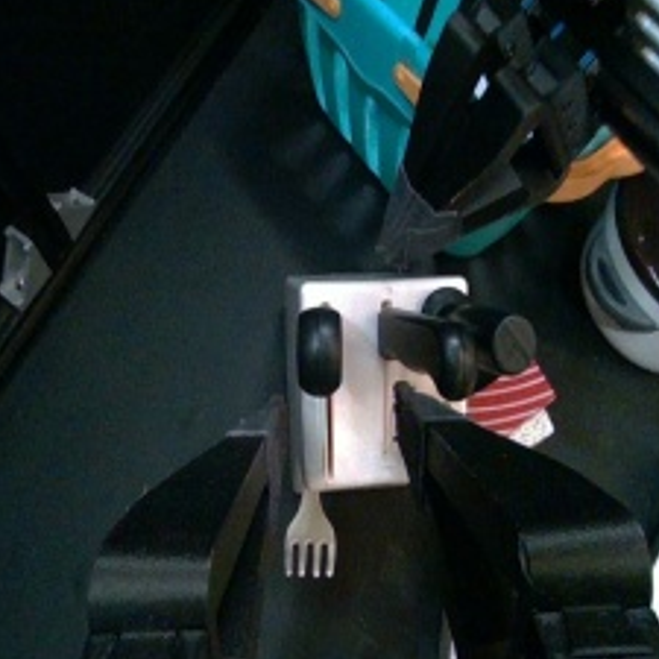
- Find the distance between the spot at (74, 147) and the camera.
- 29.6cm
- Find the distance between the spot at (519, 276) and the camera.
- 33.4cm
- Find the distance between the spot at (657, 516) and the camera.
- 28.7cm
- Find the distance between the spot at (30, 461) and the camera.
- 26.9cm
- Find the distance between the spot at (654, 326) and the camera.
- 27.6cm
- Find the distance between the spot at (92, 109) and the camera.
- 29.9cm
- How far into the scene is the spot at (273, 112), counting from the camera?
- 37.3cm
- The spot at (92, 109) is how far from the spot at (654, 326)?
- 36.7cm
